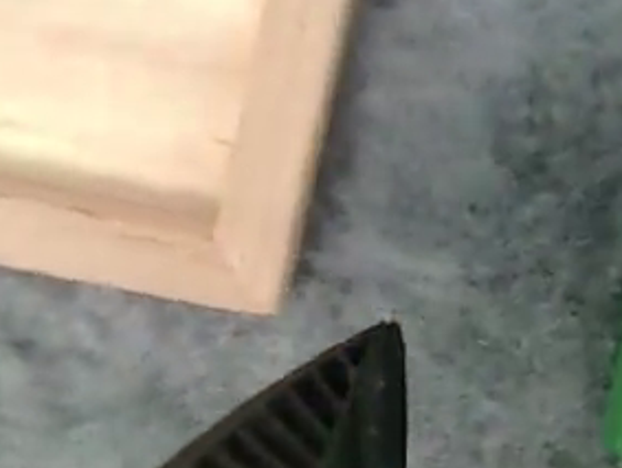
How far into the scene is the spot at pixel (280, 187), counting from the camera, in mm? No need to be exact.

133

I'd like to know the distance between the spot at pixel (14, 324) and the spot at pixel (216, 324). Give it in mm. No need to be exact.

28

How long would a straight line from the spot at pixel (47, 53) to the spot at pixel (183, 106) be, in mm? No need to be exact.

19

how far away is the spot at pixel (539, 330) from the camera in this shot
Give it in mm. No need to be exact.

141

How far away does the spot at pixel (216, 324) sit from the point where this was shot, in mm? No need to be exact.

145

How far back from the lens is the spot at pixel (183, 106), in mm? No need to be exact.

135

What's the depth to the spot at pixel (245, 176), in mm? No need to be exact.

133

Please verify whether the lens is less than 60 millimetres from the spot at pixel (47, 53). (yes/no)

No.

